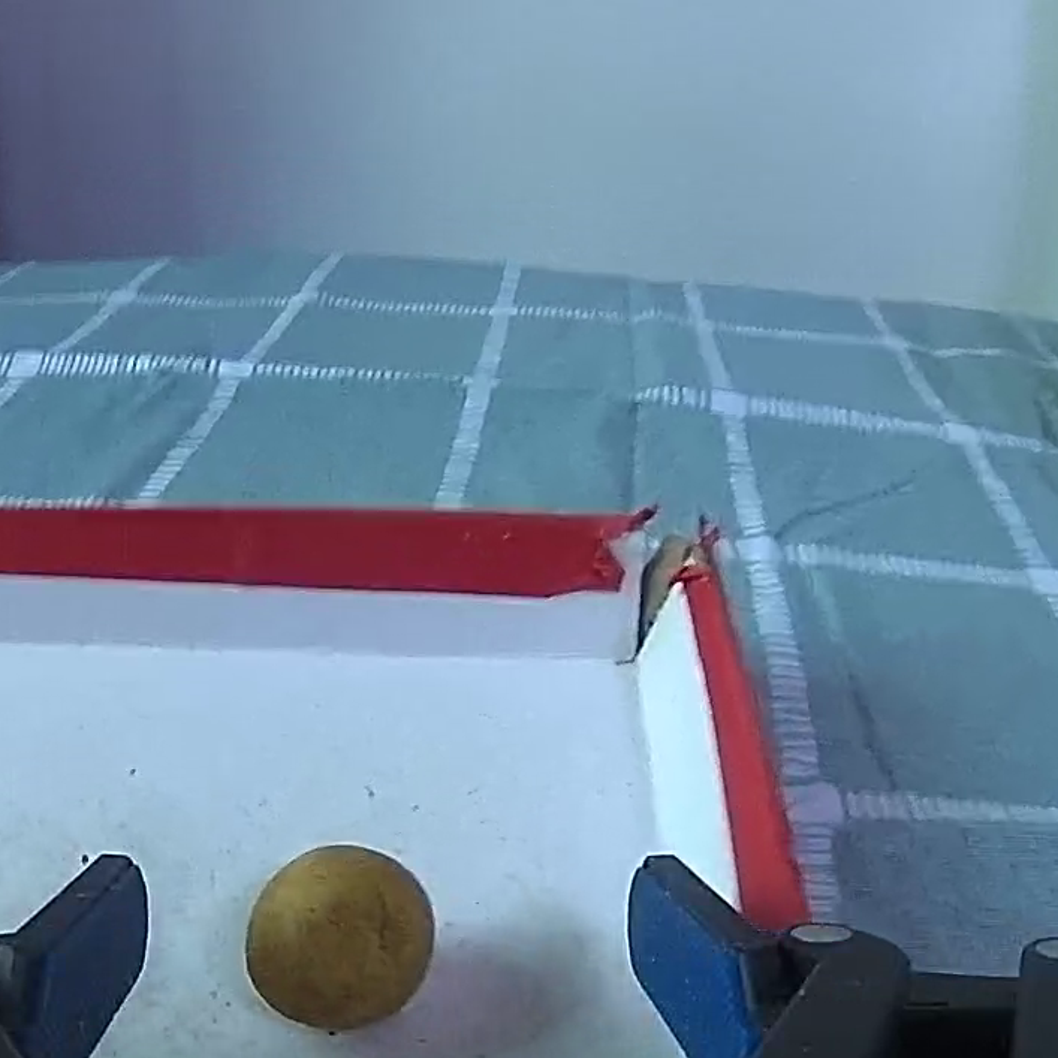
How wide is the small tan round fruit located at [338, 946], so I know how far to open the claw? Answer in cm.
Roughly 2.8cm.
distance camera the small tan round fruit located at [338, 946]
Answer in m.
About 0.162m from the camera.
